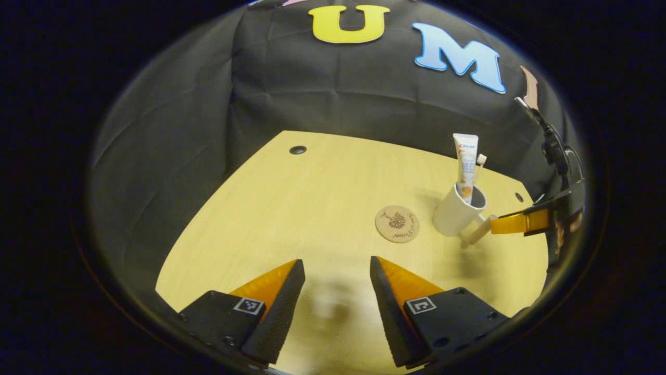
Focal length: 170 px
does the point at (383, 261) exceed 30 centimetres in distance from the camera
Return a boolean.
false
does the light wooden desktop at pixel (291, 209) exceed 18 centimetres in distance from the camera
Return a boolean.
true
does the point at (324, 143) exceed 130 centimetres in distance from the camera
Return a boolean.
false
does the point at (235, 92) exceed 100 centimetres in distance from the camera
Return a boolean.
false
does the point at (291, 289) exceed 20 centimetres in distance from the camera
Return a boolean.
false
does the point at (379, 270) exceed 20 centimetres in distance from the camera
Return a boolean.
false
